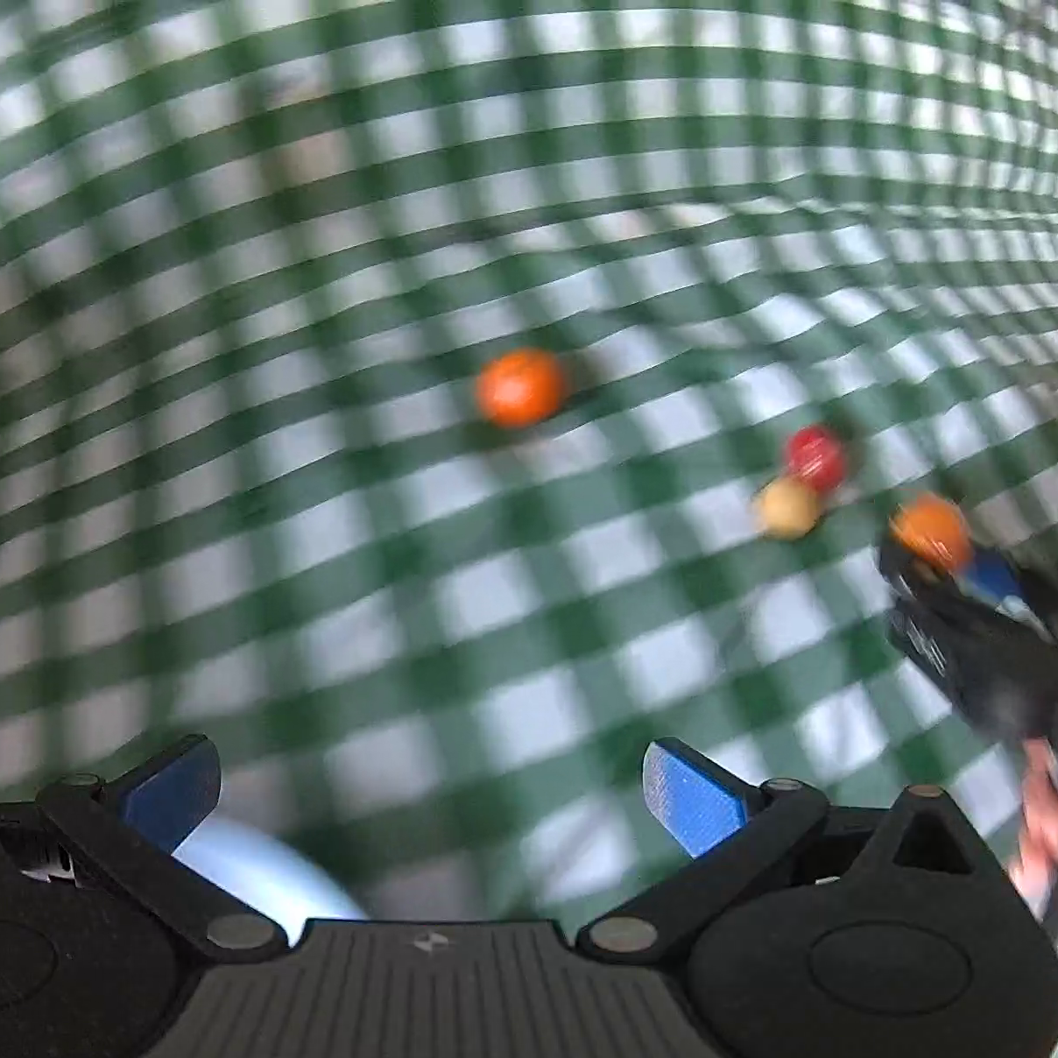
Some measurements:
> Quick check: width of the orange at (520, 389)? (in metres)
0.044 m
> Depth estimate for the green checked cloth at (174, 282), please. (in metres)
0.374 m
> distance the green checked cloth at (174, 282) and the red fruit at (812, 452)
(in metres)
0.391 m
